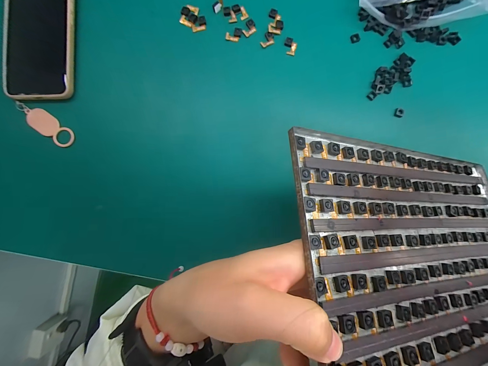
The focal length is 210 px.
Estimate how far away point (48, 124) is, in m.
0.24
